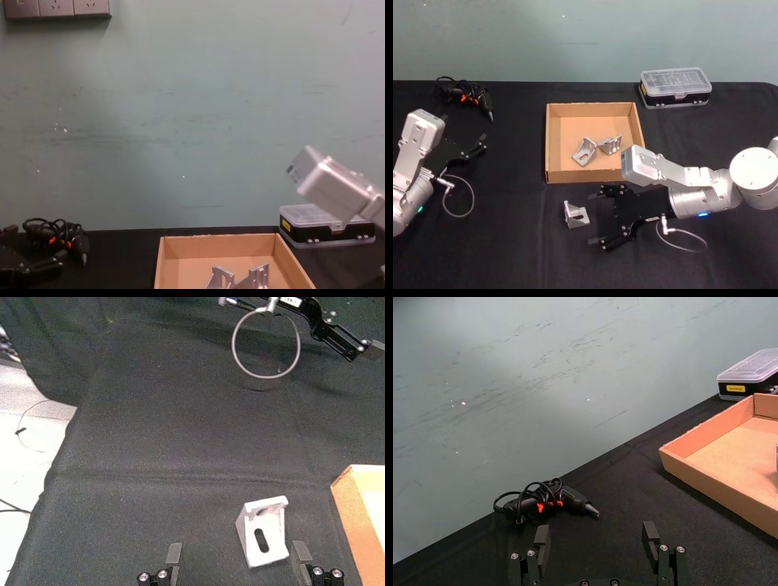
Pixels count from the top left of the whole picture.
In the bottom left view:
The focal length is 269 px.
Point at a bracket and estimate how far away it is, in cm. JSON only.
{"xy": [264, 531], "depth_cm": 22.9}
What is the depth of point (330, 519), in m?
0.254
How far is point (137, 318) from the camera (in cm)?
39.4
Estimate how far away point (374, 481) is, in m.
0.262
